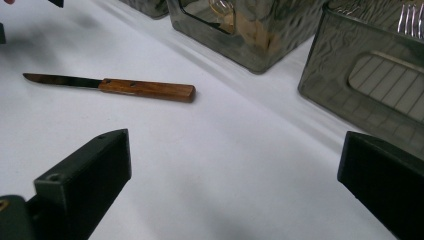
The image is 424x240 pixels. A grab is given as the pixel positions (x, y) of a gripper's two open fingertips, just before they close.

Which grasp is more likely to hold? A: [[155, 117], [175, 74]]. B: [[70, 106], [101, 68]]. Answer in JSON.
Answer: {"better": "A", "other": "slips"}

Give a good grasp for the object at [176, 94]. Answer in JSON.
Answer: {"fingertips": [[117, 107], [142, 74]]}

